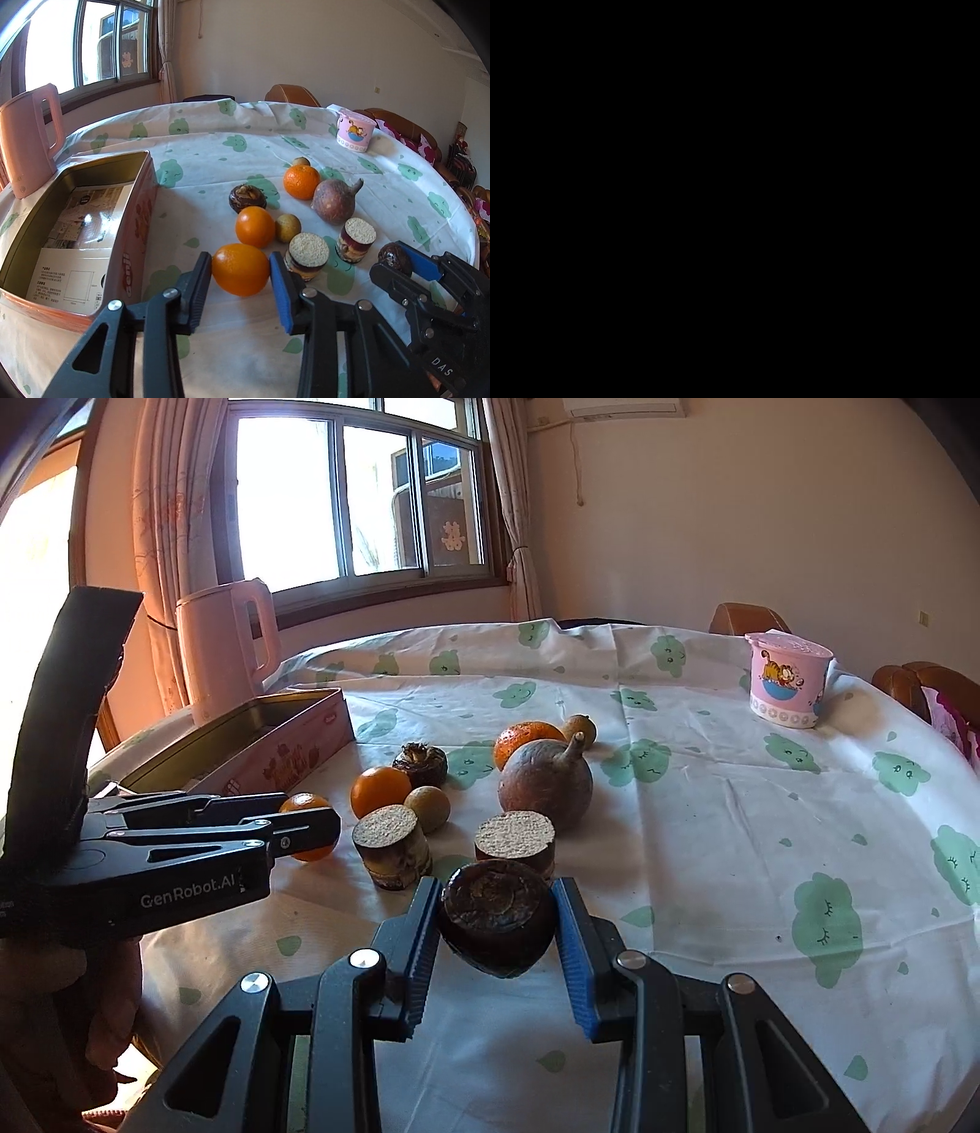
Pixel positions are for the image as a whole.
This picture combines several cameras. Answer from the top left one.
Ranking the spot at (221, 189) and the worktop near (233, 338) by depth, the farther comes out as the spot at (221, 189).
The distance separating the spot at (243, 371) and the worktop near (233, 338) is roughly 0.025 m.
The spot at (363, 279) sits 0.134 m from the camera.
Looking through the camera, the spot at (246, 123) is about 0.396 m away.
The camera sees the spot at (180, 235) at a depth of 0.164 m.
Of the spot at (243, 371) and the spot at (81, 219), nearest the camera position is the spot at (243, 371).
The estimated depth of the spot at (296, 191) from the camera is 0.210 m.
From the spot at (221, 189) to the spot at (296, 191) it is 0.088 m.
